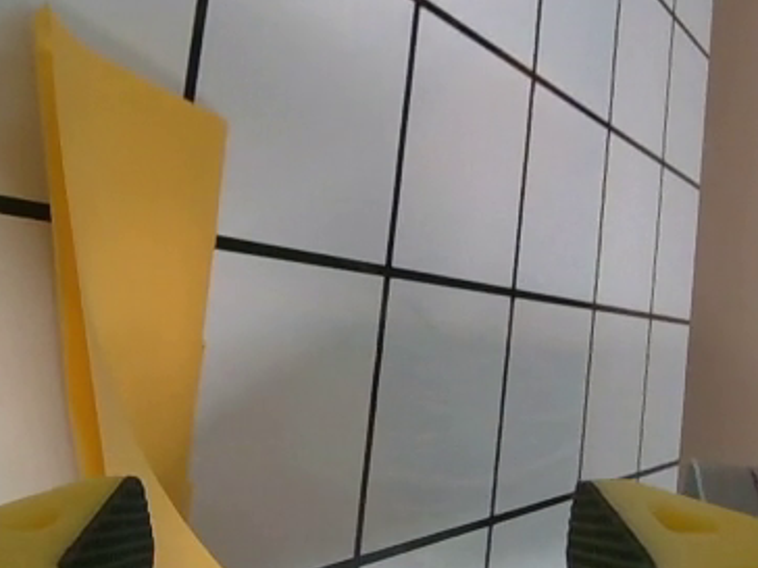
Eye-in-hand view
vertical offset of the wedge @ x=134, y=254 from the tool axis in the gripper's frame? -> 2.5 centimeters down
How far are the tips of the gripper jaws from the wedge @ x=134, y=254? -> 12.1 centimeters
